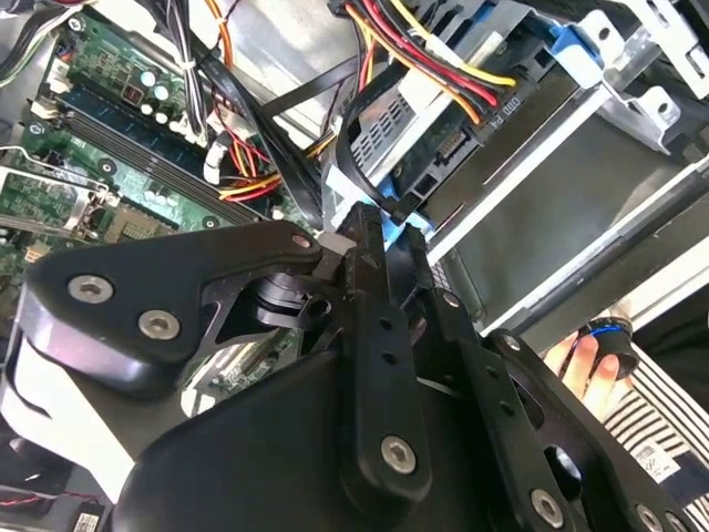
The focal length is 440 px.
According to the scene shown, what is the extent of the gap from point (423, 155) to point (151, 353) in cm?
12.2

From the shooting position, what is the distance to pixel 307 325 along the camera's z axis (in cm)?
11.3

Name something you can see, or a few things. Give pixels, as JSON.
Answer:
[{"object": "black cable plug", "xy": [406, 207]}]

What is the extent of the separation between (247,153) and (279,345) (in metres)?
0.203

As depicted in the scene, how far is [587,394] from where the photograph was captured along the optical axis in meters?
0.390

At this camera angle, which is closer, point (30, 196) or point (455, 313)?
point (455, 313)

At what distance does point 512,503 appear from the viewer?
63 millimetres

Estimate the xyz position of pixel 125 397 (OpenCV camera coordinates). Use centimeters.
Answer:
(-3.5, 2.0, 6.6)

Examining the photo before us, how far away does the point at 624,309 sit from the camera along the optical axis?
0.430 meters

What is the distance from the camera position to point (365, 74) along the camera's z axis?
0.669ft

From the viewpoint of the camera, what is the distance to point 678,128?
145mm

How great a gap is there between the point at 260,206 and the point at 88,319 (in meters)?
0.234

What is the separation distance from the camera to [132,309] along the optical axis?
7.0 cm

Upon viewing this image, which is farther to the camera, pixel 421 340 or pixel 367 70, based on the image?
pixel 367 70

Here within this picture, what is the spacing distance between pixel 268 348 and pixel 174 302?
1.074 feet

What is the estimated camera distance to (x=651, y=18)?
0.387 ft

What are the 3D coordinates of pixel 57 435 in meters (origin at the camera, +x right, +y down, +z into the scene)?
(-0.049, 0.028, 0.071)

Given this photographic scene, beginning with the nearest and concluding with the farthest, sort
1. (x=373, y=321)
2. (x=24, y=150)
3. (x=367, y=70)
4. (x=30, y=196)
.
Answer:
(x=373, y=321)
(x=367, y=70)
(x=24, y=150)
(x=30, y=196)
